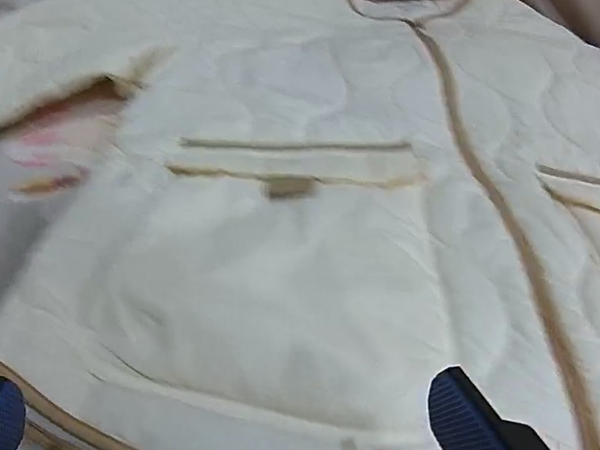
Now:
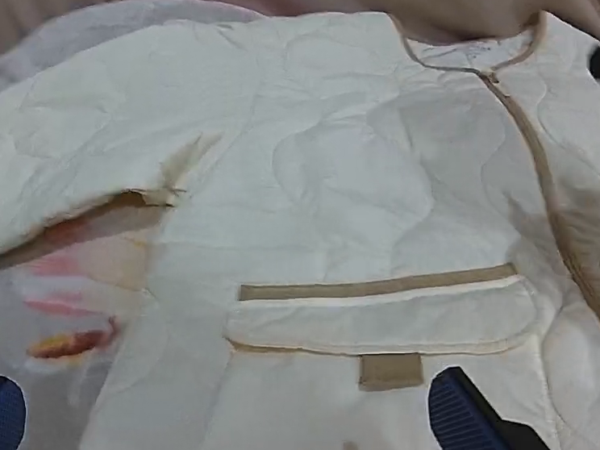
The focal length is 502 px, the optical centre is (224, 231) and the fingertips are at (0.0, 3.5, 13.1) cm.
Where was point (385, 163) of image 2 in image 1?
[311, 72]
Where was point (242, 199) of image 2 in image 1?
[191, 87]
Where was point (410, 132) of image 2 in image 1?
[336, 55]
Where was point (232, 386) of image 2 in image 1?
[168, 191]
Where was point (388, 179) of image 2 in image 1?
[312, 82]
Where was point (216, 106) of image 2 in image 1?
[178, 27]
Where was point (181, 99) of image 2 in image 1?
[151, 22]
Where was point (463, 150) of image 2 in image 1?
[379, 69]
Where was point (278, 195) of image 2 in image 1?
[219, 85]
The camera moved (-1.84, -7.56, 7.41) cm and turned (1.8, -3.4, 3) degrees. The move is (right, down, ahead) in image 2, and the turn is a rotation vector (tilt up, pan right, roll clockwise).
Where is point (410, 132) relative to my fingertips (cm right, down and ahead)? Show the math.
Match in image 1: (336, 55)
Lens distortion: too large to triangulate
Depth ≈ 33.6 cm
Right of the camera ≈ 13.3 cm
Down from the camera ≈ -7.0 cm
Offset = (right, down, depth) - fingertips = (13.3, -7.0, 33.6) - (0.0, 3.5, 13.1) = (13.3, -10.5, 20.5) cm
Would closing now pinch that exact spot? no
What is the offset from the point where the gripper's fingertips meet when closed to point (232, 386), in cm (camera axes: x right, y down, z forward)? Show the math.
Match in image 1: (168, 191)
Lens distortion: small
Corrected for the turn = (168, 191) rotated by (-1.8, 3.4, -3) degrees = (196, 209)
Parallax in y = 209 - 386 = -177 px
Pixels from centre = 209 - 231 = -22 px
Depth = (focal length · move down - pixels from centre · move ahead) / parallax = (502 · (-7.56) - (-22) · 7.41) / (-177) = (-3795.12 - (-163.02)) / (-177) = -3632.1 / (-177) = 20.5 cm
Right of the camera ≈ 0.4 cm
Down from the camera ≈ 6.6 cm
Offset = (right, down, depth) - fingertips = (0.4, 6.6, 20.5) - (0.0, 3.5, 13.1) = (0.4, 3.1, 7.4) cm
Would closing now pinch that exact spot? no
